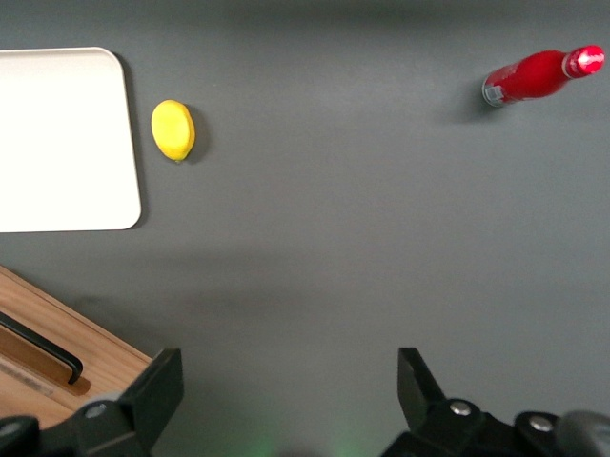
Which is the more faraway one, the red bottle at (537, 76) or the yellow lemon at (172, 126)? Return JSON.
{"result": "yellow lemon"}
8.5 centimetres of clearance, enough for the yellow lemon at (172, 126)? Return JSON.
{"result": true}
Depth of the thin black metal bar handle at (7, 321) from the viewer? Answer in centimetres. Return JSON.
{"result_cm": 48.6}
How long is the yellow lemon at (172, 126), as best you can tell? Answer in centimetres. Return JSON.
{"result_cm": 8.5}
